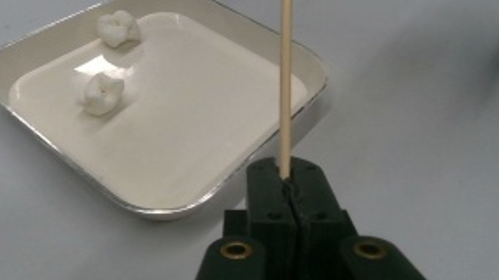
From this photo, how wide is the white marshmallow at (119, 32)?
2.2cm
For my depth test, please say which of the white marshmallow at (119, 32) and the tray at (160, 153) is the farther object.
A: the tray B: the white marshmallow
B
